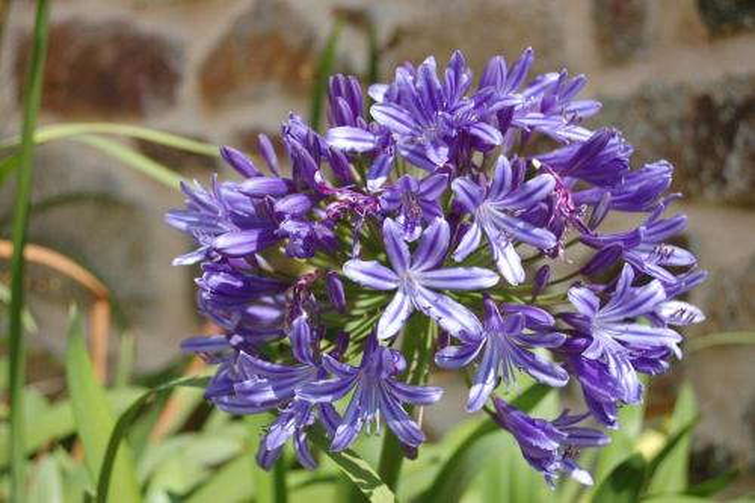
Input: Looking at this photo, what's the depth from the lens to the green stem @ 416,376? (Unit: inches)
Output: Its depth is about 18.8 in.
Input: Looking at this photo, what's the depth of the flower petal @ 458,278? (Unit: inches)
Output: Its depth is about 16.8 in.
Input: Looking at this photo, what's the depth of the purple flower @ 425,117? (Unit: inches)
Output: Its depth is about 17.5 in.
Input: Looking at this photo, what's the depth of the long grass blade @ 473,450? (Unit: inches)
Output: Its depth is about 22.1 in.
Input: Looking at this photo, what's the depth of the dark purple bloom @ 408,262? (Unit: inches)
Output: Its depth is about 16.8 in.
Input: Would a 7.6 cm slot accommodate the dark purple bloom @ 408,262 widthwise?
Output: no
